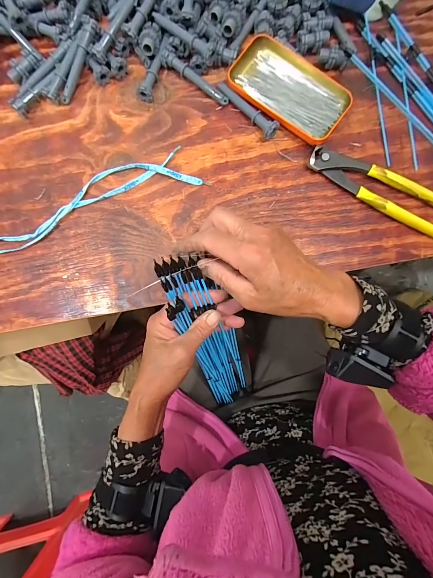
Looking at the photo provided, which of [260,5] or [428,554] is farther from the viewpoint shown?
[260,5]

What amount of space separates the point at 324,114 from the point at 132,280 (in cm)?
31.7

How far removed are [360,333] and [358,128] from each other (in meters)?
0.270

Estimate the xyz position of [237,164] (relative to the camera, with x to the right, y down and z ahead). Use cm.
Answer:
(2.6, -15.7, 36.3)

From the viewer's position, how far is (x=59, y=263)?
0.353 metres

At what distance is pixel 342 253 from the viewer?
13.97 inches

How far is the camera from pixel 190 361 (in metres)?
0.311

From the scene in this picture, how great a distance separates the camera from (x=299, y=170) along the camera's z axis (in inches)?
14.17

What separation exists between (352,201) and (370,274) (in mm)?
829

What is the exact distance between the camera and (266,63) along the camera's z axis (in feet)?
1.194

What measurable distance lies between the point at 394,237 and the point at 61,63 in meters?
0.468

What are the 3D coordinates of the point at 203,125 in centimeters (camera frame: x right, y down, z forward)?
(-1.6, -20.7, 36.6)

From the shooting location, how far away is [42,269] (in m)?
0.352

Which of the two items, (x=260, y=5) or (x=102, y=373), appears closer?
(x=260, y=5)

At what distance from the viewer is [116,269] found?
13.81 inches

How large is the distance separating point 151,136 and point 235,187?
126 millimetres

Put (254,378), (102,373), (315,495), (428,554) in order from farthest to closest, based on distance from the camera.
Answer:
1. (102,373)
2. (254,378)
3. (315,495)
4. (428,554)

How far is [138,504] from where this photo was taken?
12.68 inches

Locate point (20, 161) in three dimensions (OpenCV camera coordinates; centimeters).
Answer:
(-24.6, -16.1, 36.2)

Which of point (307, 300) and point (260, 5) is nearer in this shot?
point (307, 300)

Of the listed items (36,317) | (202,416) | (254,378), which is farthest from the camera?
(254,378)

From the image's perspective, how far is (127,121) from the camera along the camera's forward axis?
0.367 metres

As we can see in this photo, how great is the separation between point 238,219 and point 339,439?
1.081 feet
